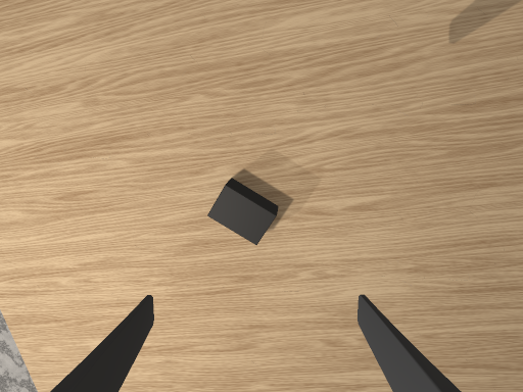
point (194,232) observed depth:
48.5 centimetres
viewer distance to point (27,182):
49.3 centimetres
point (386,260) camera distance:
46.1 centimetres
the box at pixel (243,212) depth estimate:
42.0 centimetres
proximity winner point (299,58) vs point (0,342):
point (299,58)
